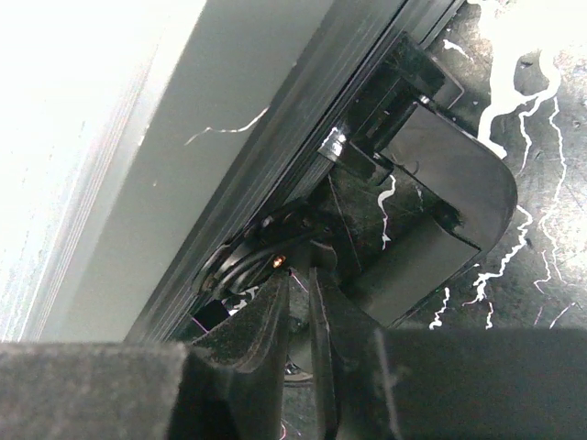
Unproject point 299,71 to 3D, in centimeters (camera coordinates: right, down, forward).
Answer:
(0.1, -2.4, 6.5)

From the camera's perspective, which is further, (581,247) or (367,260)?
(367,260)

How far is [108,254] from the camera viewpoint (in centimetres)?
8.0

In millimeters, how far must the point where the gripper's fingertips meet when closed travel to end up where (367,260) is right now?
33

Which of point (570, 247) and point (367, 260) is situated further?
point (367, 260)

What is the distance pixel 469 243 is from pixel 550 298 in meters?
0.041

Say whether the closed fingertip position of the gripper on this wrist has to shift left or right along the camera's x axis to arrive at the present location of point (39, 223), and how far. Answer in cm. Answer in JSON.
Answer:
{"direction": "left", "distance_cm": 5.7}

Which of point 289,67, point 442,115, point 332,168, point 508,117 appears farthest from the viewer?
point 332,168

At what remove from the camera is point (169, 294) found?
0.102 m

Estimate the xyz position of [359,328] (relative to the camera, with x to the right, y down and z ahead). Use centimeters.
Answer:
(1.4, 2.4, 8.5)

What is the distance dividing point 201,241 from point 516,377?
0.233ft

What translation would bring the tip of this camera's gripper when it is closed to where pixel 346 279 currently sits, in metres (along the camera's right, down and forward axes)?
(0.020, 0.004, 0.014)

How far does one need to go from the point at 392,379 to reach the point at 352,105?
75mm

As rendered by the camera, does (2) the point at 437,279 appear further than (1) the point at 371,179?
Yes

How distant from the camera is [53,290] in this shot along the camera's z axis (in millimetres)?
91

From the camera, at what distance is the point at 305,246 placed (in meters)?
0.141

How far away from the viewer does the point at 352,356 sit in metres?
0.067

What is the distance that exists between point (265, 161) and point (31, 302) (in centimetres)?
6.8

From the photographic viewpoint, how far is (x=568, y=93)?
0.386 feet

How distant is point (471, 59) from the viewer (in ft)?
0.415

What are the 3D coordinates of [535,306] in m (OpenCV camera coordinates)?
(0.087, 0.031, 0.139)

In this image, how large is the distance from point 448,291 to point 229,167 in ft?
0.373

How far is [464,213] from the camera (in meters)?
0.118

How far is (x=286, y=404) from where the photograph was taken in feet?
0.686

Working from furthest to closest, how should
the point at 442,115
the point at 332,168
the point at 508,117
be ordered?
the point at 332,168 → the point at 508,117 → the point at 442,115

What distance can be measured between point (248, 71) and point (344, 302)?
6.5 centimetres
